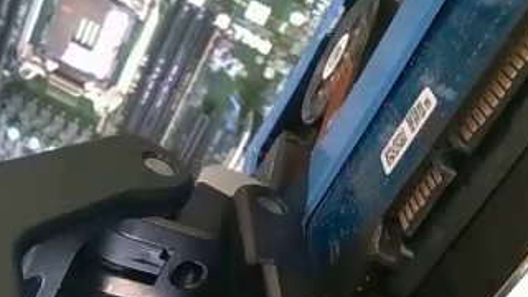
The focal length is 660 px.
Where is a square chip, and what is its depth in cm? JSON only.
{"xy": [86, 32], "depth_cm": 44.8}
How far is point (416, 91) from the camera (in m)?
0.11
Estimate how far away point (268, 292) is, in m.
0.09
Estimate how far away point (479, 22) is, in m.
0.10
